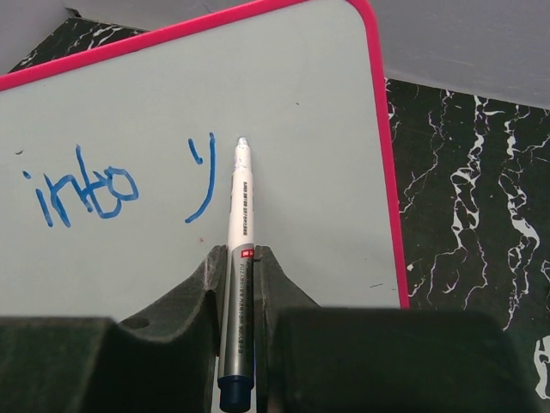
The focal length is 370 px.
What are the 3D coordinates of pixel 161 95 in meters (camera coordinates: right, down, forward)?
(-0.055, -0.053, 0.178)

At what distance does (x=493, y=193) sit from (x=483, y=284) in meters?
0.105

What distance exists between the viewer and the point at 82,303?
213 mm

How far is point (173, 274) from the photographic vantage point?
21.3 centimetres

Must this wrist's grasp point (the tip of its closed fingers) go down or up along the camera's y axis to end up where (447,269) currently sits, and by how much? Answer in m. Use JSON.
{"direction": "down", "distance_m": 0.041}

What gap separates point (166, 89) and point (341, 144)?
0.093 m

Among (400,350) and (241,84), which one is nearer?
(400,350)

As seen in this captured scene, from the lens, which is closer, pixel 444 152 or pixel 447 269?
pixel 447 269

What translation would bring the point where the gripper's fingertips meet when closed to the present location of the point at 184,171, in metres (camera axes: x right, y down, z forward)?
(-0.034, -0.037, 0.045)

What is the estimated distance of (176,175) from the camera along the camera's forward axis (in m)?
0.194

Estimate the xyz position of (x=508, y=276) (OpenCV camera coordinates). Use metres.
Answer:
(0.215, 0.065, 0.349)

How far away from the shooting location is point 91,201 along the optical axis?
0.193m

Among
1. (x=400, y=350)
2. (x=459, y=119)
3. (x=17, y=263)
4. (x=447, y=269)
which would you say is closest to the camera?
(x=400, y=350)

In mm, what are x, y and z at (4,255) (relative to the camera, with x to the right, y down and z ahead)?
(-149, 27, 197)

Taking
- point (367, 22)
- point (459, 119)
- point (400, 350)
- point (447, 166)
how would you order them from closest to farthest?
point (400, 350), point (367, 22), point (447, 166), point (459, 119)

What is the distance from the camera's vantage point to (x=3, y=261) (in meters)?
0.198

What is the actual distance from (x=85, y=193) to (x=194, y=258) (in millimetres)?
68

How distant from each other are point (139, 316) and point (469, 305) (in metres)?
0.337

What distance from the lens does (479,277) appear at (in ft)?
1.152

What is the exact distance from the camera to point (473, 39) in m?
0.435

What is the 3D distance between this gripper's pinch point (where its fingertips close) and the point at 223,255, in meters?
0.019

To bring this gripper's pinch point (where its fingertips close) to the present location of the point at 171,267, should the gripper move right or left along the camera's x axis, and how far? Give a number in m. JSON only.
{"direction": "left", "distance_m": 0.046}

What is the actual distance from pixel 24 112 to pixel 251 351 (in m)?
0.157

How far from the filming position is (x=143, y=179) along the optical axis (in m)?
0.192

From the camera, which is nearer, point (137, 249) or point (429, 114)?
point (137, 249)

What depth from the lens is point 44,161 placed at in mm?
182

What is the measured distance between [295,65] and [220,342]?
132mm
